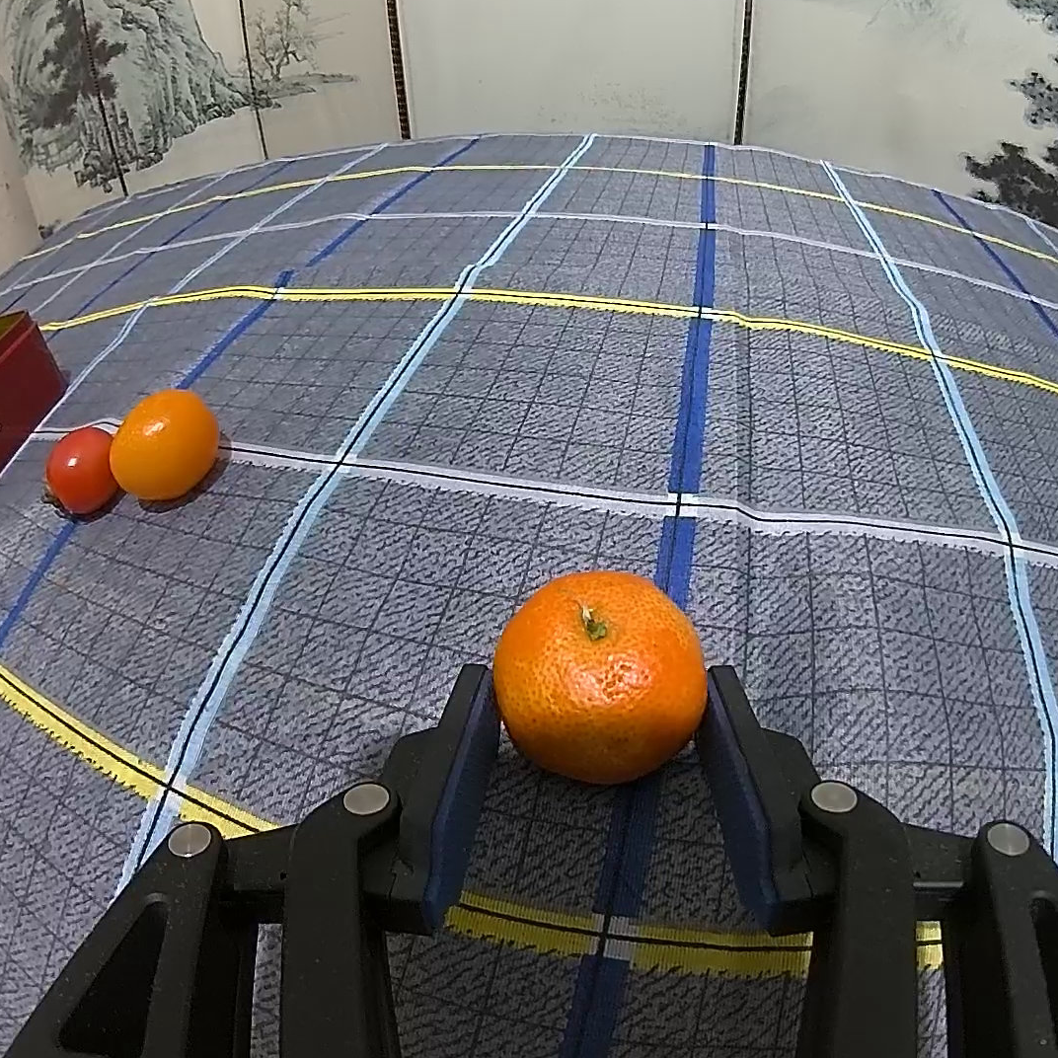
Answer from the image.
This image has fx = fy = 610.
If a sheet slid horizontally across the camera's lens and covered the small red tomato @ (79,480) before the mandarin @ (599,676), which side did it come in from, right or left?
left
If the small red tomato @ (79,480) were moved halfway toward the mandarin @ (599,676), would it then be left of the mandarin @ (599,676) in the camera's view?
yes
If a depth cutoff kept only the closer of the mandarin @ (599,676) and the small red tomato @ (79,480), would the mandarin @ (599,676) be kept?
yes
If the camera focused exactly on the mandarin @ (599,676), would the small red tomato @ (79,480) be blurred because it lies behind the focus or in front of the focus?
behind the focus
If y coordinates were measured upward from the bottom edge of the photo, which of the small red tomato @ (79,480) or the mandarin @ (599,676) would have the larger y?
the small red tomato
